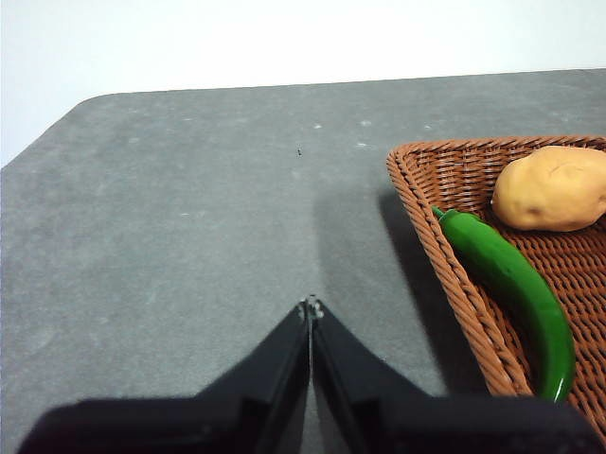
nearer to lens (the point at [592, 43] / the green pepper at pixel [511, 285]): The green pepper at pixel [511, 285]
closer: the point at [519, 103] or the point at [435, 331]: The point at [435, 331]
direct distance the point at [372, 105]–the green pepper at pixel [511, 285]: 43 cm
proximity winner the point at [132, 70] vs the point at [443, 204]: The point at [443, 204]
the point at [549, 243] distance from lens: 33 cm
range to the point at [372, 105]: 63 cm
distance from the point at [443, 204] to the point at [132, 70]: 57 cm
